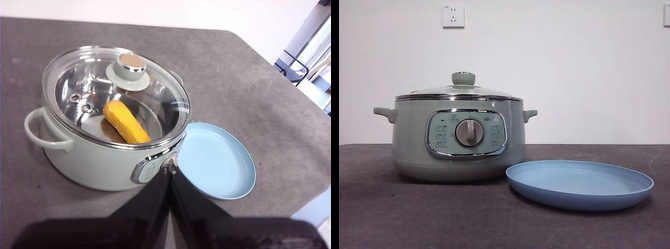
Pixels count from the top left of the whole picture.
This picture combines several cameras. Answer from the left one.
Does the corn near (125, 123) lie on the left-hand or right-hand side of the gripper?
left
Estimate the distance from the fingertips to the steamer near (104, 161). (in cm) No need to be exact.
~21 centimetres
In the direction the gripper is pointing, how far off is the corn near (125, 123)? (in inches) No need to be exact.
~10 inches
